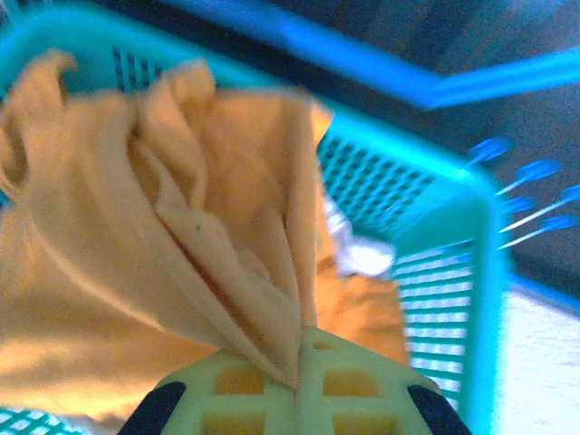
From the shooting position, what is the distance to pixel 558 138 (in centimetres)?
21.0

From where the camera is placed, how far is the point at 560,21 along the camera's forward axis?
159mm

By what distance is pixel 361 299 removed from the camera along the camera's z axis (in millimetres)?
276

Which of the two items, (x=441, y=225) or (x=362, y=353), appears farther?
(x=441, y=225)

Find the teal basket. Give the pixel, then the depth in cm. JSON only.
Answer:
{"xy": [452, 227], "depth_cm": 25.8}

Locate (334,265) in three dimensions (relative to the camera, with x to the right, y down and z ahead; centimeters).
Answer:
(3.4, 3.6, 26.9)

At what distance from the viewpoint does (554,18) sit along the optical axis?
0.159m

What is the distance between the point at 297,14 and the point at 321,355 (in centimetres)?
19.1

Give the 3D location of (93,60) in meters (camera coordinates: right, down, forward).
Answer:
(-0.141, -0.113, 0.251)

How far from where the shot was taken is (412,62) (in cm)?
20.0

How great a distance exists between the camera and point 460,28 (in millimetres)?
175

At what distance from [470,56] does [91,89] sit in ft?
0.871

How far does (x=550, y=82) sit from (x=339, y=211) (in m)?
0.169

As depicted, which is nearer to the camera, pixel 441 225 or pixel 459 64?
pixel 459 64

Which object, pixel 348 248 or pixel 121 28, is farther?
pixel 348 248

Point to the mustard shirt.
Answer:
[181,227]

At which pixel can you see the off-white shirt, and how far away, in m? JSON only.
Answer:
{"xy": [363, 259], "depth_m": 0.283}

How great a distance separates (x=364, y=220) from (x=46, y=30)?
271 millimetres

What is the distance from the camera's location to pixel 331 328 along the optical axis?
26.6 centimetres

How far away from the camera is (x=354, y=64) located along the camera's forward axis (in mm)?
214
